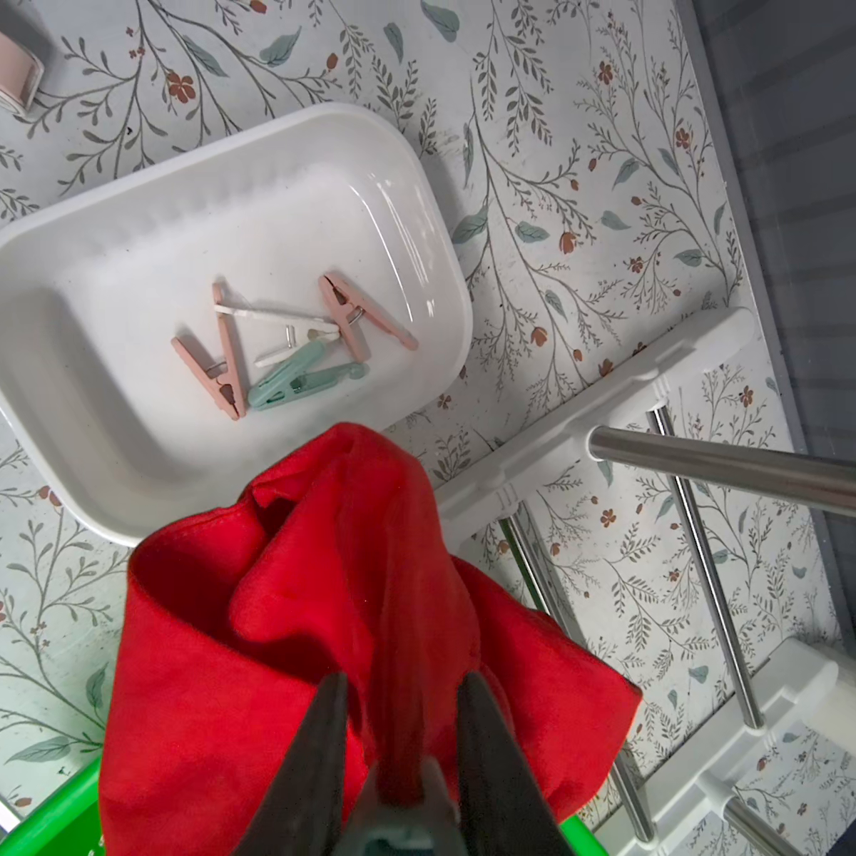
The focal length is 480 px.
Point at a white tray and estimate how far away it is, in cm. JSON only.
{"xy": [302, 197], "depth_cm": 31.0}
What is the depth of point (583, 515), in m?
0.421
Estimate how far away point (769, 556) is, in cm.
51.3
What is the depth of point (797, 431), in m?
0.524
